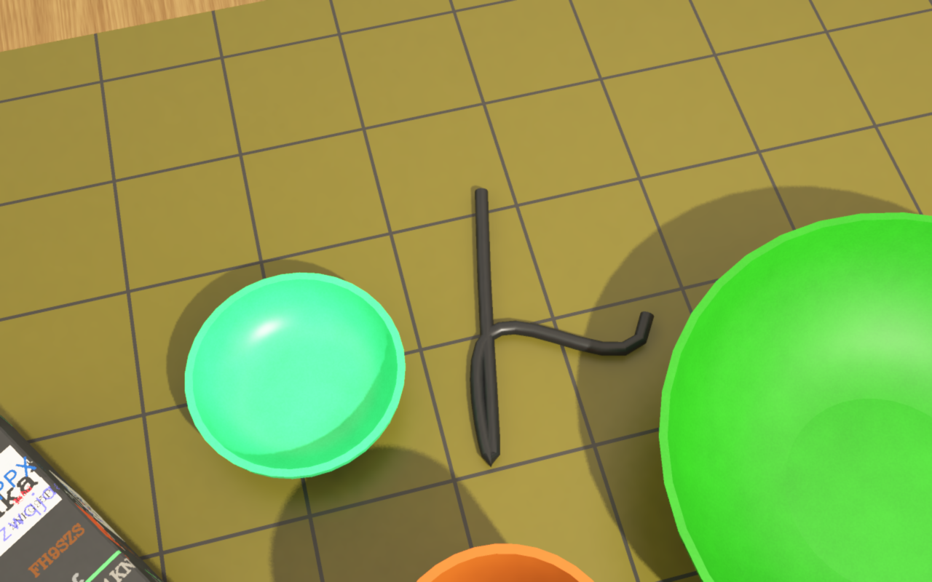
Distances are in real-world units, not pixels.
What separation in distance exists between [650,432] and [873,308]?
104 mm

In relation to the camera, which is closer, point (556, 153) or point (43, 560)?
point (43, 560)

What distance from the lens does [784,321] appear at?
1.402ft

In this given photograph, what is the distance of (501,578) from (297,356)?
138 millimetres

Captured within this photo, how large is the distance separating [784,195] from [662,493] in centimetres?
15.3

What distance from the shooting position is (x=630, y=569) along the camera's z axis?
404 mm

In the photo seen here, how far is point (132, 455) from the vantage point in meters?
0.42

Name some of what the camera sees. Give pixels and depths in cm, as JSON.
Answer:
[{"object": "bowl", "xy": [295, 375], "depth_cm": 43.5}]

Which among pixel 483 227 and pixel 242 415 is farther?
pixel 483 227

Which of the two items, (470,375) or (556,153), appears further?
(556,153)

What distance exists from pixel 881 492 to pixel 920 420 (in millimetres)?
36

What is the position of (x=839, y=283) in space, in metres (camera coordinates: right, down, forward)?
(0.151, -0.003, 0.427)

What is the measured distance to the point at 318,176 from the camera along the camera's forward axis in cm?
48.3

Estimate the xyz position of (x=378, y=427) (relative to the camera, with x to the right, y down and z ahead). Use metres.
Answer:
(-0.033, 0.052, 0.404)

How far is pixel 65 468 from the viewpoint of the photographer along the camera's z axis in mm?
422

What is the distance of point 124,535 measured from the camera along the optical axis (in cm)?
41.0

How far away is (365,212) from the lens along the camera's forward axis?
18.68 inches

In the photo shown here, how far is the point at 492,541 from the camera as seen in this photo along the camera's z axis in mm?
409
